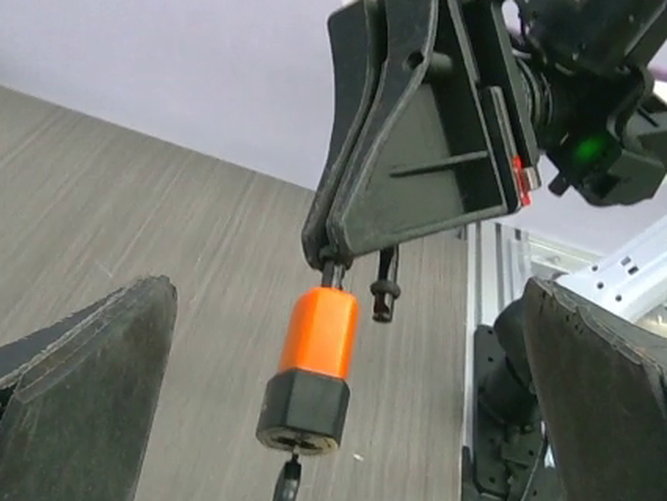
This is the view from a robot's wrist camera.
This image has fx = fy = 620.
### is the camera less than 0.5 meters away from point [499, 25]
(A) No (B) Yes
B

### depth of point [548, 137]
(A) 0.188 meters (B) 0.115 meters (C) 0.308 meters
C

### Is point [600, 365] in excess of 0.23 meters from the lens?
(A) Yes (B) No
B

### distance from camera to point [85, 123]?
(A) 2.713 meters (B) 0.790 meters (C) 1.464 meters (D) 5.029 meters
B

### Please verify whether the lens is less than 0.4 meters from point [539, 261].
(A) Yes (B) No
B

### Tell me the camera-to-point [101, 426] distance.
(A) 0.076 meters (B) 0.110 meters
B

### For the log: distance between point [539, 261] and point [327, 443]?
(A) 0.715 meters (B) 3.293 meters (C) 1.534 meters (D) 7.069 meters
A

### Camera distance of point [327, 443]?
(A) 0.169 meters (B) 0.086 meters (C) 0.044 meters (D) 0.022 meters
A

